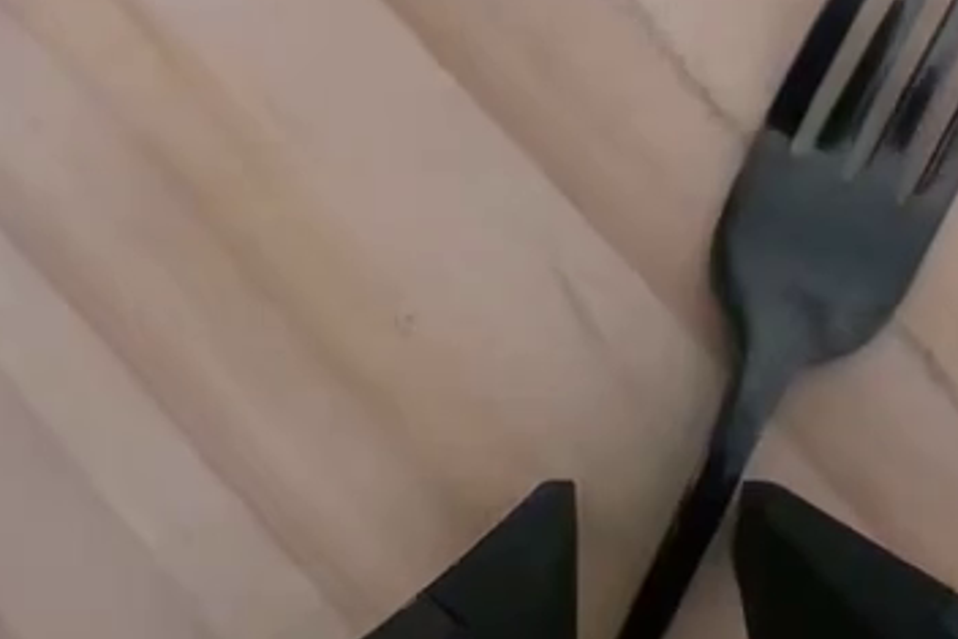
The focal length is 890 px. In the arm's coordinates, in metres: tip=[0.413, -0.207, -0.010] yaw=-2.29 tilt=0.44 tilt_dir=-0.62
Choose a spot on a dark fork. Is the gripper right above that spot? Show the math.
Dark fork: pixel (809, 305)
Where the gripper would land: (668, 514)
Offset right in the picture ≈ 0.014 m
Offset up in the picture ≈ 0.023 m
Picture right, in the arm's axes = (cos(yaw), sin(yaw)) = (cos(-2.29), sin(-2.29)) = (-0.659, -0.752)
Picture up, in the arm's axes = (-sin(yaw), cos(yaw)) = (0.752, -0.659)
Move = offset right × picture right + offset up × picture up = 0.014 × (-0.659, -0.752) + 0.023 × (0.752, -0.659) = (0.008, -0.026) m
New position = tip + move = (0.413, -0.207) + (0.008, -0.026) = (0.421, -0.233) m
Length of the move = √(0.008² + (-0.026)²) = 0.027 m
Lined up (within 0.02 m)? 0.027 ≥ 0.02, so no
